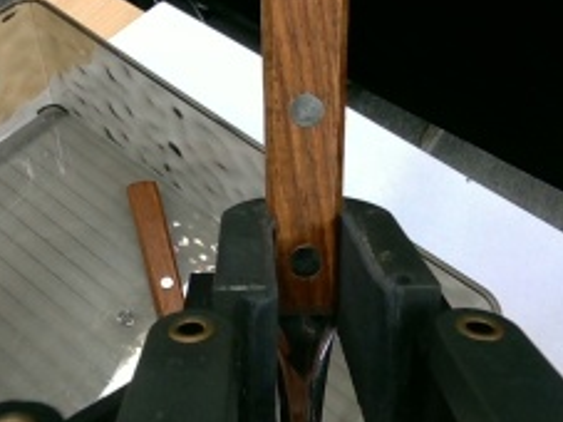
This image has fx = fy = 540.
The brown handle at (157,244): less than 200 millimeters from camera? no
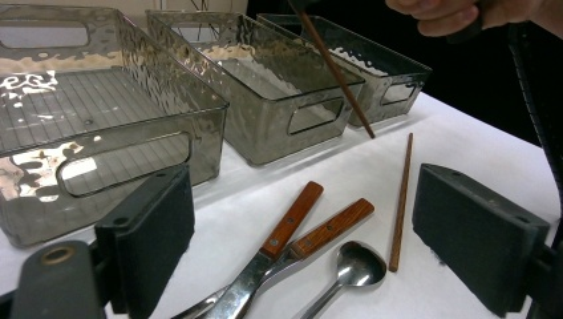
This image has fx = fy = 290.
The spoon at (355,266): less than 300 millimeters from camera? yes
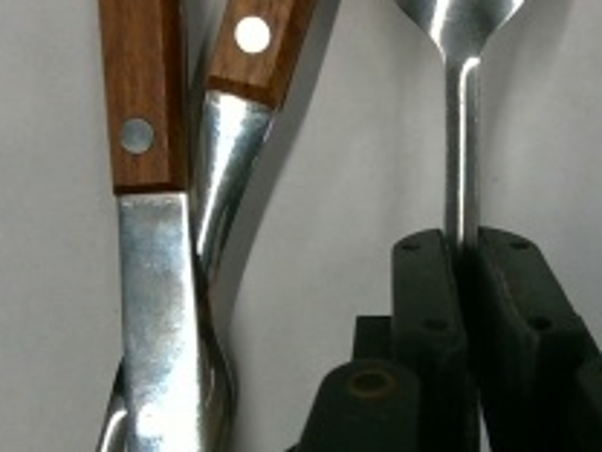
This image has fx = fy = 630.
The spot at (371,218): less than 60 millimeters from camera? no
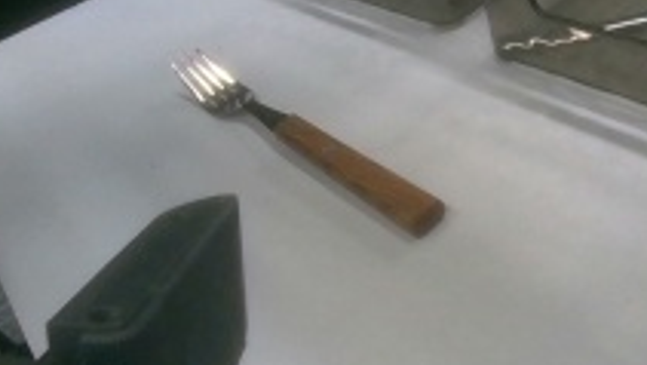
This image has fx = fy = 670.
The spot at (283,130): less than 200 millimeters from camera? no
